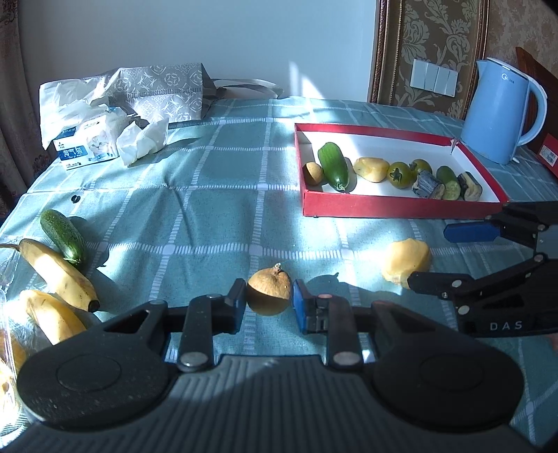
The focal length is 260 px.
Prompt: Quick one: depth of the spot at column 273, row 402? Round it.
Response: The camera is separated from the spot at column 273, row 402 by 5 cm.

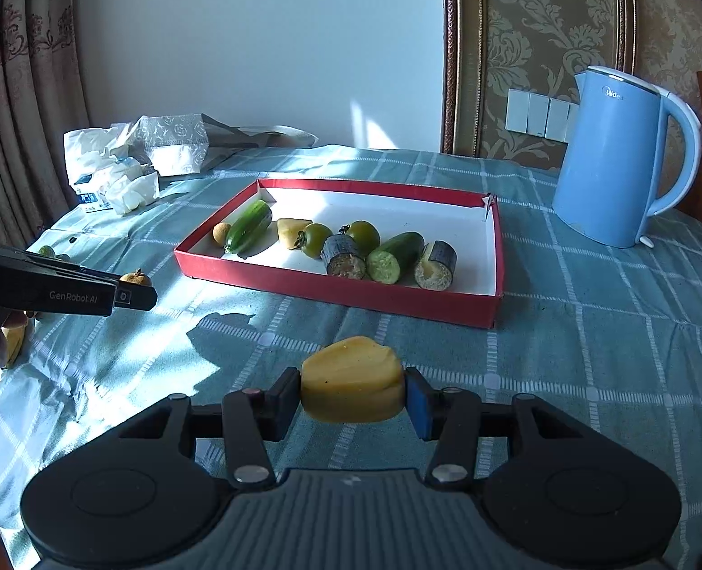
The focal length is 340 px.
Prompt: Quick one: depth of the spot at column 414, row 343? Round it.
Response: The camera is separated from the spot at column 414, row 343 by 25 cm.

